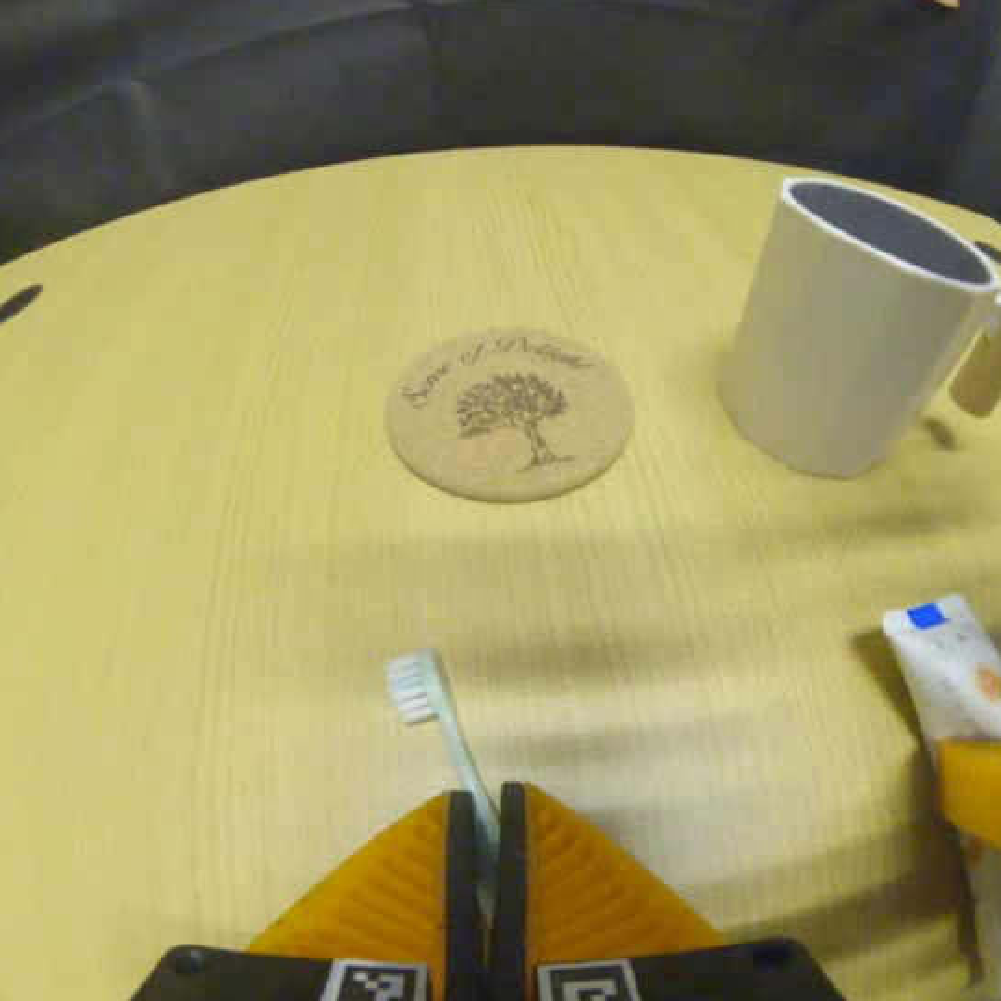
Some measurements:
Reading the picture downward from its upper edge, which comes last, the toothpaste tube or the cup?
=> the toothpaste tube
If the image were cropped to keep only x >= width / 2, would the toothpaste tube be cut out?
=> no
